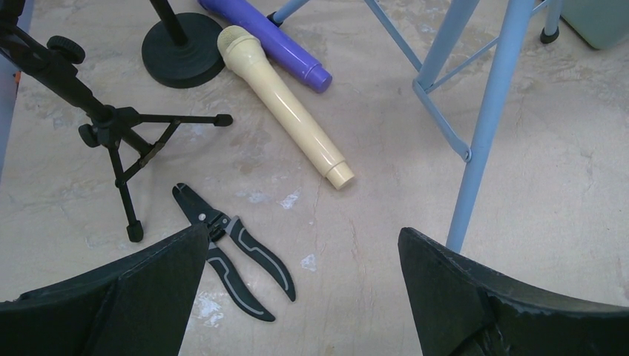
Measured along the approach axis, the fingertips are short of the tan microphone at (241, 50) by 27.6 centimetres.
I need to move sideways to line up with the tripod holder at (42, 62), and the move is 17.5 centimetres left.
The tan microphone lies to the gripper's left.
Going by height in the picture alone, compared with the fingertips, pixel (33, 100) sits higher.
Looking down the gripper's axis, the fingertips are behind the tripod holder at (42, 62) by 11.6 centimetres.
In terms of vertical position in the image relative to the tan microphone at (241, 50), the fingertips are further down.
